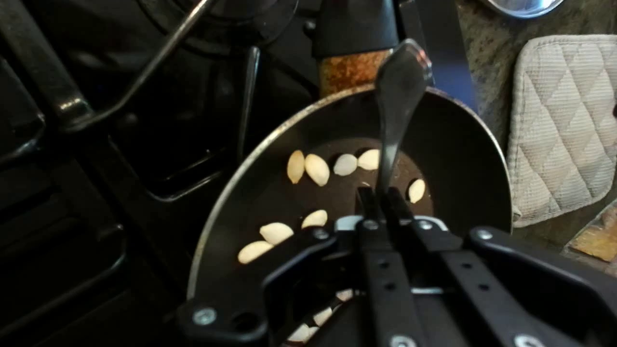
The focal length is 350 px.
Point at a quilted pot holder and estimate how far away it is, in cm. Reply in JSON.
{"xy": [564, 130], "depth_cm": 38.7}
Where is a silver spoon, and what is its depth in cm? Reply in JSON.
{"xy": [401, 91], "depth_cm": 13.8}
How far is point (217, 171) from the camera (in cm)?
21.3
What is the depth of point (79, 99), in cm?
17.0
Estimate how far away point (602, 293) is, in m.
0.09
